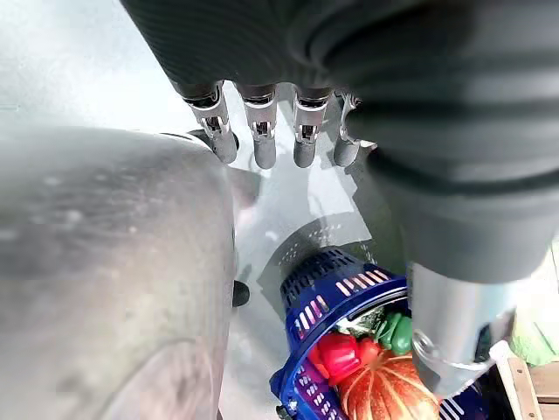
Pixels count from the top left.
What's the 3D distance the surface at <537, 38> to the surface at <434, 243>? No need to be exact. Answer in a sentence.
The real-world distance between the surface at <537, 38> and the surface at <434, 243> is approximately 4 cm.

From where this photo was taken, how far away is the surface at <157, 290>? No need to be exact. Answer in a sentence.
Measured from the camera, the surface at <157, 290> is 10 cm away.

Estimate the camera's range to the surface at <251, 18>. No need to be exact. Answer in a sentence.
The distance between the lens and the surface at <251, 18> is 6 cm.

How far is the surface at <65, 83> to the surface at <157, 290>? No need to be exact. Answer in a sentence.
The surface at <65, 83> and the surface at <157, 290> are 65 cm apart.

For this image, is the camera closer to the surface at <537, 38> or not, when compared with the surface at <46, 164>? Write 1 for yes and 0 for no.
1

